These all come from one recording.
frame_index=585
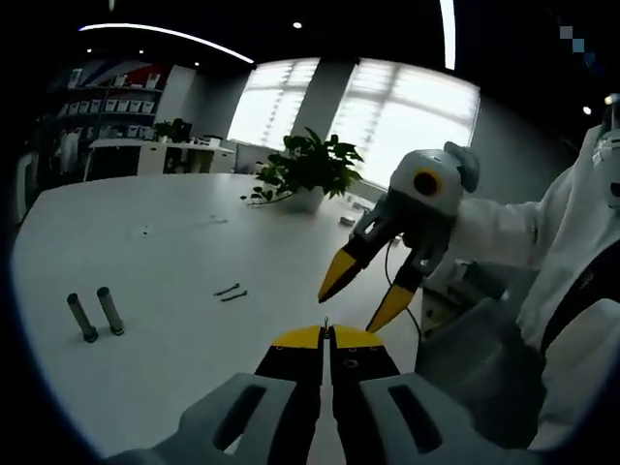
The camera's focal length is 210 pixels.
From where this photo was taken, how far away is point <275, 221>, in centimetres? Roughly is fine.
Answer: 67
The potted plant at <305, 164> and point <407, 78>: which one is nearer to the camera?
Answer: potted plant at <305, 164>
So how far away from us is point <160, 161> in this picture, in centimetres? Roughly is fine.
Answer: 192
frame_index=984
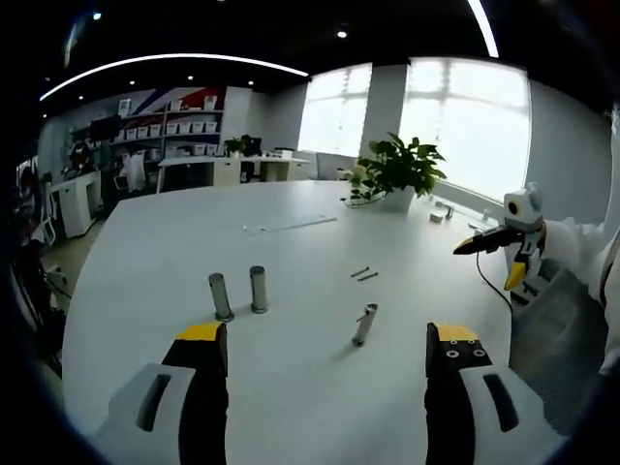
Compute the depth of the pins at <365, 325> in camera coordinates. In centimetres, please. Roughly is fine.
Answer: 21
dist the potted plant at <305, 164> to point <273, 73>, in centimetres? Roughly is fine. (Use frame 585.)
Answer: 360
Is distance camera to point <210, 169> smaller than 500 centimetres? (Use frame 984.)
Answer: Yes
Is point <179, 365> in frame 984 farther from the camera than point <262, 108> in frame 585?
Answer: No
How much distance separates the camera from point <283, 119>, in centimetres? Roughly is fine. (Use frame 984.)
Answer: 446
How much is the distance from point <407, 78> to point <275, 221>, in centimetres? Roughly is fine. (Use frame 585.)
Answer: 269
